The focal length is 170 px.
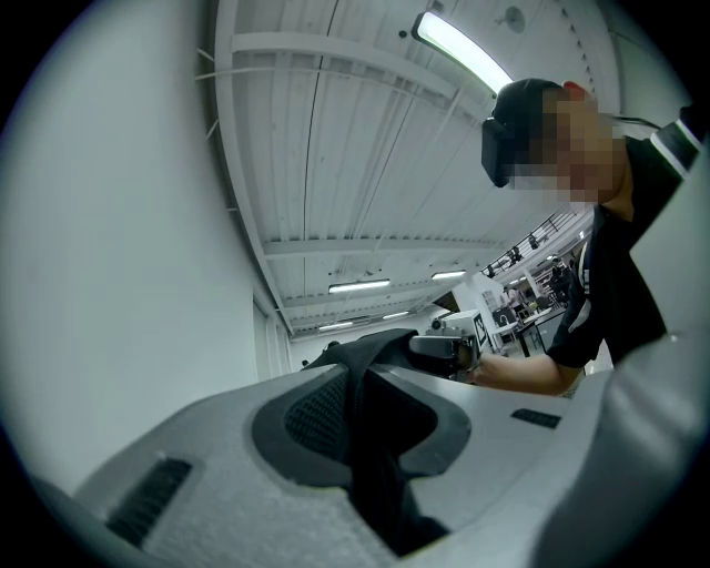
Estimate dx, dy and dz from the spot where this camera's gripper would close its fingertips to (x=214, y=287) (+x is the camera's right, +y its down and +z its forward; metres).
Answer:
(-0.894, -0.044, 0.771)

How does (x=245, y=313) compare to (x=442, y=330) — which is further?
(x=245, y=313)

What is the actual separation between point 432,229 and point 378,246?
970 millimetres

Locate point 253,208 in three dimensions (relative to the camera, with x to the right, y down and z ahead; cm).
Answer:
(-96.8, -75.0, 137.6)

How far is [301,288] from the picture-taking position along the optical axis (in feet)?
10.153

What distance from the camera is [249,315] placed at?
1519mm

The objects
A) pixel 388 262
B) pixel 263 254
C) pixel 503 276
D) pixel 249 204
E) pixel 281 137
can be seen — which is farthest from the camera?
pixel 503 276

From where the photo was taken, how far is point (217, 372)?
28.55 inches

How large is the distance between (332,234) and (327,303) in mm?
1994

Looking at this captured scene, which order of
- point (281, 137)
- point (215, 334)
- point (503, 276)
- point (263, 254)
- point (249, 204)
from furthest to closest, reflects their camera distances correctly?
1. point (503, 276)
2. point (263, 254)
3. point (249, 204)
4. point (281, 137)
5. point (215, 334)

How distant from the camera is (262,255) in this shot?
171.7cm

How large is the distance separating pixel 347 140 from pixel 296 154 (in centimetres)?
41.9

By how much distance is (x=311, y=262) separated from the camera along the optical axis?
243.9 centimetres

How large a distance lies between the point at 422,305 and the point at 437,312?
78.1cm

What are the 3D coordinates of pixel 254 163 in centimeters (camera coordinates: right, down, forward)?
(-78.6, -96.4, 102.5)

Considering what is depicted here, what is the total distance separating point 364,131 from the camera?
1.039 meters

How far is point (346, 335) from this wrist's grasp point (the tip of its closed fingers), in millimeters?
5066

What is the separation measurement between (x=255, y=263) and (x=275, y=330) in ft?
4.754

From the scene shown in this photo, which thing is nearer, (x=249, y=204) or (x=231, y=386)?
(x=231, y=386)

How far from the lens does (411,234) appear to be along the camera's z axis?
7.971 ft

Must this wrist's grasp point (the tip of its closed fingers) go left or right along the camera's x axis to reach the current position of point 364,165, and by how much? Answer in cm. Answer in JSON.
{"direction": "right", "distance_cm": 7.7}

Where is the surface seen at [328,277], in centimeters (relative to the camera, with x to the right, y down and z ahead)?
(-47.2, -15.3, 301.1)

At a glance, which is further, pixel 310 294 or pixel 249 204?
pixel 310 294

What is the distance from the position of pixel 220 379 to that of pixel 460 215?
10.795 feet

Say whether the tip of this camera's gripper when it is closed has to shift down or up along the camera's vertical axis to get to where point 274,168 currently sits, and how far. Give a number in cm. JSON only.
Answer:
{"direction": "up", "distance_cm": 101.7}

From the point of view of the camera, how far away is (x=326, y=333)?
4.832m

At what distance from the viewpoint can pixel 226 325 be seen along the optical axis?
98.5 centimetres
